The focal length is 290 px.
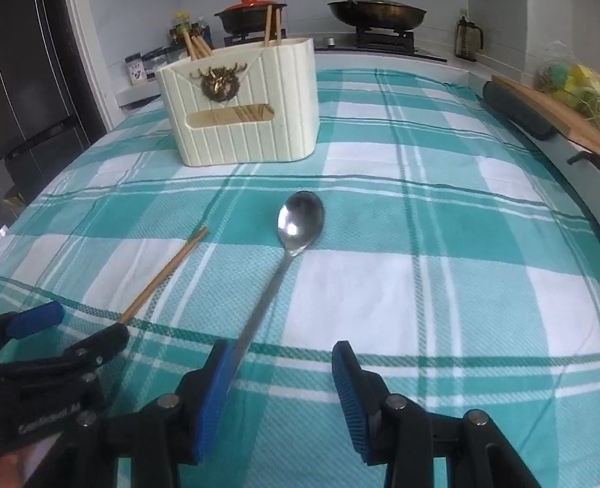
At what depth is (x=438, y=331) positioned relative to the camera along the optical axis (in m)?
0.144

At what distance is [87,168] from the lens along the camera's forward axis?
0.376 m

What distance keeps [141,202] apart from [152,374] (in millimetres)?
198

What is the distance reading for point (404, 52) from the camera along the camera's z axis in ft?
2.118

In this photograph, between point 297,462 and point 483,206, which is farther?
point 483,206

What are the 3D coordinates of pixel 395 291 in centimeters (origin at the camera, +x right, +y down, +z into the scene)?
(5.9, 2.8, 16.6)

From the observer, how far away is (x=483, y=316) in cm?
14.6

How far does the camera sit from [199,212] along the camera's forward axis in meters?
0.237

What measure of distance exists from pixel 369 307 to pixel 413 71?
2.152ft

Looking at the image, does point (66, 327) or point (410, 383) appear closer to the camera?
point (410, 383)

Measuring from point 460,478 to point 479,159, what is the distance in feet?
1.103

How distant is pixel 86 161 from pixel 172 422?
0.543 metres

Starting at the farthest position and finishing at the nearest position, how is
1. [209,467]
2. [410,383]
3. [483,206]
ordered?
[483,206] → [410,383] → [209,467]

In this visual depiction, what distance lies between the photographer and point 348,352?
10.9 centimetres

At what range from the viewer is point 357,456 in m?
0.101

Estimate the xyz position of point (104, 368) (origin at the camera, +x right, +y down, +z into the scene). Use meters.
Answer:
(-0.122, 0.075, 0.134)

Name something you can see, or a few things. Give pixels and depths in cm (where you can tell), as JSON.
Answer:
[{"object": "wooden cutting board", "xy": [564, 119]}, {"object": "spoon", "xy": [293, 247], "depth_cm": 19.5}, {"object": "orange lid", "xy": [249, 3]}, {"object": "tall dark fridge", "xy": [22, 66]}, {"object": "lidded frying pan", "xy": [375, 11]}, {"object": "gas hob", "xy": [383, 39], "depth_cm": 68.8}]

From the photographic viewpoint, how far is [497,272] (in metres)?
0.168
